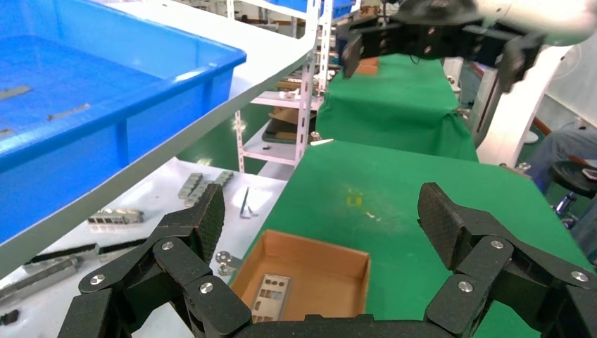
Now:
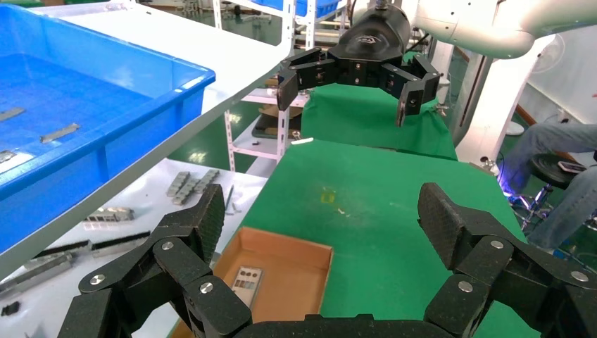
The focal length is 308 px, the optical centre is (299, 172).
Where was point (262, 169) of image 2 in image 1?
[273, 173]
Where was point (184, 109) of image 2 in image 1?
[213, 90]
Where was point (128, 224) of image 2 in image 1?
[137, 227]
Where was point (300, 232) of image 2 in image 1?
[328, 237]
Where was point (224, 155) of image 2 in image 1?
[234, 159]
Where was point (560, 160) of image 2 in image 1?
[584, 168]
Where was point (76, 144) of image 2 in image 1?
[92, 114]
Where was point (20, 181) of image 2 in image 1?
[19, 152]
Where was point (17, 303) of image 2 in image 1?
[17, 312]
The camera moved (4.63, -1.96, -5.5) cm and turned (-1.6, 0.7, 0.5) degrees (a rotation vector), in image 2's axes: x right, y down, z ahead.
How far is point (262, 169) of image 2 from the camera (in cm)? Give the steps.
In image 1: (273, 173)
Lens distortion: small
With the camera's turn undone = (273, 173) rotated by (1.6, -0.7, -0.5) degrees = (269, 165)
Shift in x = 269 − 262 = 7 px, too small to triangulate
Depth by eye ≈ 208.5 cm
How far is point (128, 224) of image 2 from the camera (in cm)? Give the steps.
In image 1: (137, 227)
Lens distortion: small
With the camera's turn undone = (137, 227) rotated by (1.6, -0.7, -0.5) degrees = (133, 220)
Shift in x = 133 − 128 = 5 px, too small to triangulate
Depth by eye ≈ 80.2 cm
